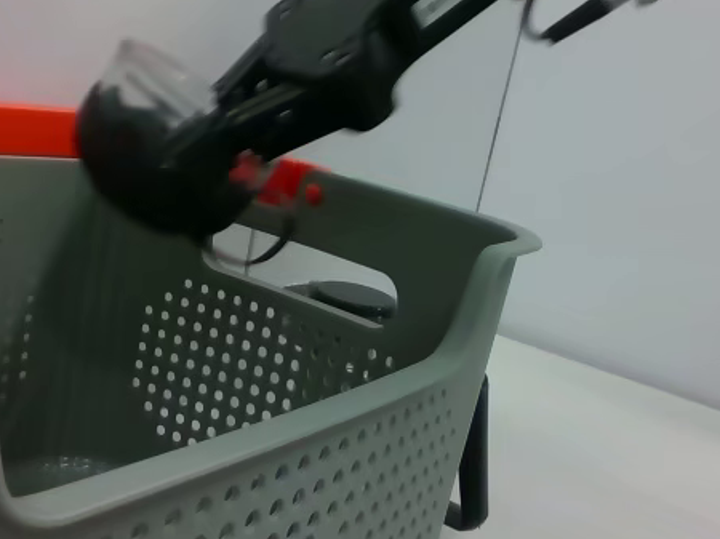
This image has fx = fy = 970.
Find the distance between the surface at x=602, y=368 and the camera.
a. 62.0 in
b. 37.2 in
b
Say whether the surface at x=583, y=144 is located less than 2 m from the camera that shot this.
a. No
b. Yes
b
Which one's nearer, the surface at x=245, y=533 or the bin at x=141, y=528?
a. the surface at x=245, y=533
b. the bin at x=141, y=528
b
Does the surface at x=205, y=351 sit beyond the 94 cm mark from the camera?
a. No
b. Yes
a
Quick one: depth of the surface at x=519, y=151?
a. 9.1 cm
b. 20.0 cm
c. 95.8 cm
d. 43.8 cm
c
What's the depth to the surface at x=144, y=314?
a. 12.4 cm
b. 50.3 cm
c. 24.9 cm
b
